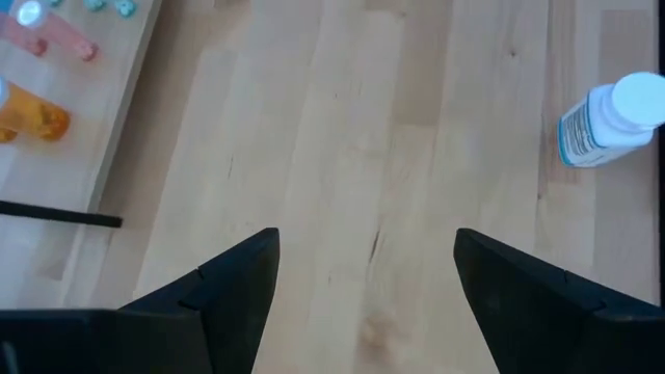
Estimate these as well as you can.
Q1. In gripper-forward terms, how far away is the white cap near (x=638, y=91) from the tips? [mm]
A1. 139mm.

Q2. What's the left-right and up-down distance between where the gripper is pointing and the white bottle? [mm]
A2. 184mm right, then 18mm up.

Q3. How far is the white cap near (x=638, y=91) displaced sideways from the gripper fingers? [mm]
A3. 194mm right.

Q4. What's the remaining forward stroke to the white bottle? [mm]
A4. 144mm.

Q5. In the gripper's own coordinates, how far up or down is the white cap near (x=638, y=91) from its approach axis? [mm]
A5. 41mm up.

